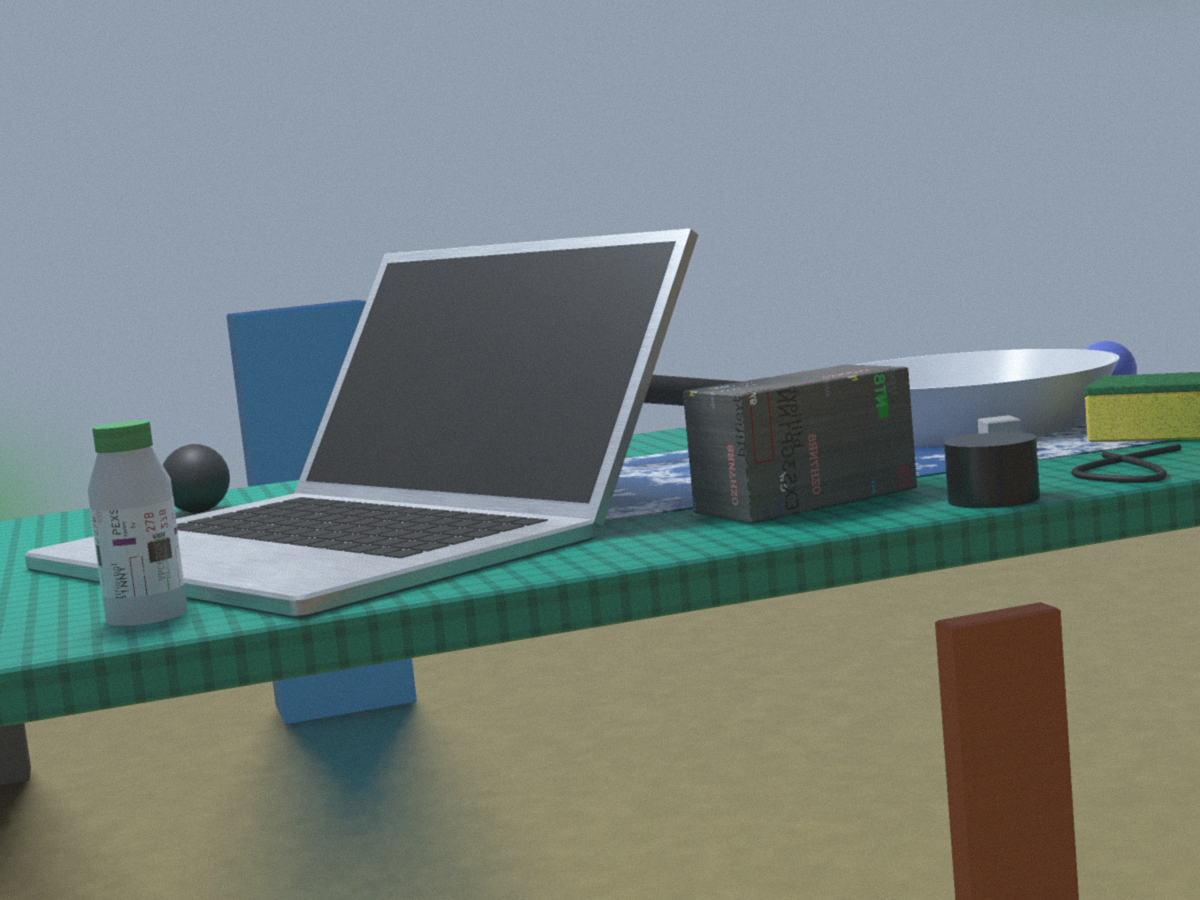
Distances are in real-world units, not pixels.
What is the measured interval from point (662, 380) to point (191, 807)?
2.597 meters

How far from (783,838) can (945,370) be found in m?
1.817

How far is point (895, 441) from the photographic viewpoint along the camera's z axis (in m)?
1.087

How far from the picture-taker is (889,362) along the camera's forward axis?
4.777 feet

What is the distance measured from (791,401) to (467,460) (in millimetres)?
228

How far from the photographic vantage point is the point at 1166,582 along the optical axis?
15.400 feet

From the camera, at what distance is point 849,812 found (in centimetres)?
320.4

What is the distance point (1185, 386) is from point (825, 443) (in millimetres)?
284

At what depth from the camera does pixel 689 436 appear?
1079 millimetres

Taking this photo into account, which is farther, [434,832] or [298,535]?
[434,832]

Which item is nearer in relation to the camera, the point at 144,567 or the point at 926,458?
the point at 144,567

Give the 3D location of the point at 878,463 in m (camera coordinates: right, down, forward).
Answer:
(0.172, 0.008, 1.081)

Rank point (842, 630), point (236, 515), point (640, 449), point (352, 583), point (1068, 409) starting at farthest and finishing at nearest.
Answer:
1. point (842, 630)
2. point (640, 449)
3. point (1068, 409)
4. point (236, 515)
5. point (352, 583)

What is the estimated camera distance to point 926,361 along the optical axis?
1.460m

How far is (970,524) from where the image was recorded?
100.1 cm

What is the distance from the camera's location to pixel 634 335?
1082 millimetres

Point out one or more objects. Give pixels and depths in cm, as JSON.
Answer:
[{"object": "ball", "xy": [197, 477], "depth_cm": 127.7}, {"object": "box", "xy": [799, 441], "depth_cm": 104.9}]

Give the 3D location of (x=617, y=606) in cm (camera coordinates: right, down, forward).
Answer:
(0.9, 8.4, 94.4)
